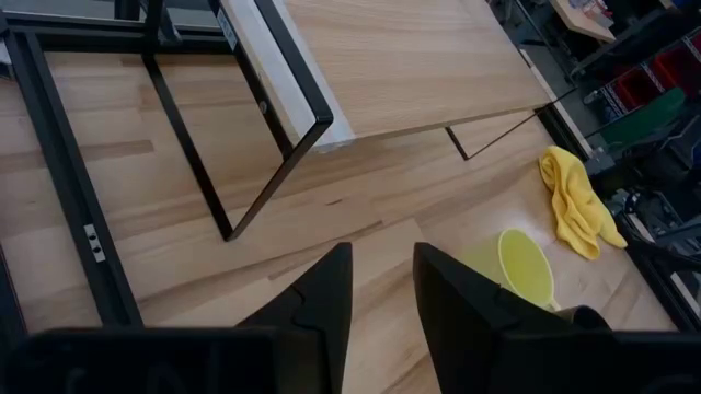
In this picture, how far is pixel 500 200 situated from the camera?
0.554m

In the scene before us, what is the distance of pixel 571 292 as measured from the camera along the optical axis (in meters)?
0.552

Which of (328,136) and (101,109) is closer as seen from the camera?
(328,136)

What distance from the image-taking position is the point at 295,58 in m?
0.204

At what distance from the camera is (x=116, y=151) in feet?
0.955

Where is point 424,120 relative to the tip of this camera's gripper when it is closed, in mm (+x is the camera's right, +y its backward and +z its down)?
(46, -167, -81)

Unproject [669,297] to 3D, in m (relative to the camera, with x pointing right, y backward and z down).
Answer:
(0.645, -0.715, 0.197)

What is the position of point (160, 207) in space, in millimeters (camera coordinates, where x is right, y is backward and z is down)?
(-158, -289, 6)

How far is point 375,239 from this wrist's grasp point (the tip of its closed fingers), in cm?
28.4

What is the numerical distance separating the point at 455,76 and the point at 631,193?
2.237 feet

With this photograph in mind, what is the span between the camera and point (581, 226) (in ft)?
2.099

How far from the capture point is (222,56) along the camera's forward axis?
39.1cm

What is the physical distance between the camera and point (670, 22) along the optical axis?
2.818 m

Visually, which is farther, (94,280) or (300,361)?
(94,280)

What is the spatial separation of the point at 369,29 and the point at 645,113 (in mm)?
3088

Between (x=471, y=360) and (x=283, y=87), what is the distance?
0.178 metres

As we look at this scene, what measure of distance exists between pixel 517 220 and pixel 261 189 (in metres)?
0.411

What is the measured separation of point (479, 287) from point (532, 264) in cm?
37.5

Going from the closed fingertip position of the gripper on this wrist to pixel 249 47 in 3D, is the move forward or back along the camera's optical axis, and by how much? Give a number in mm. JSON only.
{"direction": "forward", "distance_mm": 103}

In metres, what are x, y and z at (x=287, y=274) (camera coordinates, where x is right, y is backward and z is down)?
(-0.059, -0.322, 0.067)

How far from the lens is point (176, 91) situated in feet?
1.128

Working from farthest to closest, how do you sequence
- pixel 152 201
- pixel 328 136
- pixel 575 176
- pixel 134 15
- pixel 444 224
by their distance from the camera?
1. pixel 575 176
2. pixel 444 224
3. pixel 134 15
4. pixel 152 201
5. pixel 328 136

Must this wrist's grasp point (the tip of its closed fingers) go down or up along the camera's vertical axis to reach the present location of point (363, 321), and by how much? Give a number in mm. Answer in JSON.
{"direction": "down", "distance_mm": 97}

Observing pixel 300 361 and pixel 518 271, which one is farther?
pixel 518 271

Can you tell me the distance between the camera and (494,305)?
0.066m

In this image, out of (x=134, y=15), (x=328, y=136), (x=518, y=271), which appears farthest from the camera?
(x=518, y=271)

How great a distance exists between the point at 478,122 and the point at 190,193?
501mm
